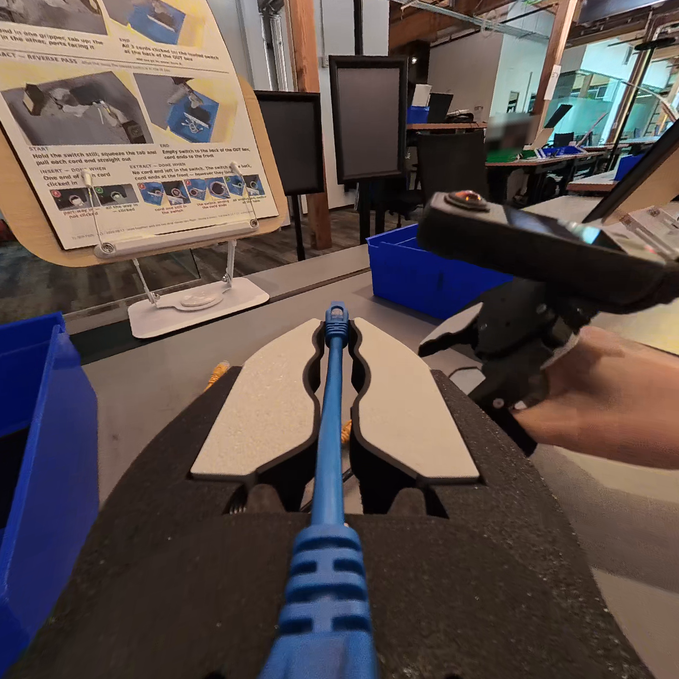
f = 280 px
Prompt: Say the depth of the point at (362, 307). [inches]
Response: 19.4 in

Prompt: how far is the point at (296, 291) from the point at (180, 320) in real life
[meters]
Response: 0.213 m

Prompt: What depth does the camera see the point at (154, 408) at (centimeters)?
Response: 31.1 cm

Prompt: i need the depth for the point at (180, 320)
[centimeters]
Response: 47.3 cm

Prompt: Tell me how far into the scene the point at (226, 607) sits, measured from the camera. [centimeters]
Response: 4.1 cm

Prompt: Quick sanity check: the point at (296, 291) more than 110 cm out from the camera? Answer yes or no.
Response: no

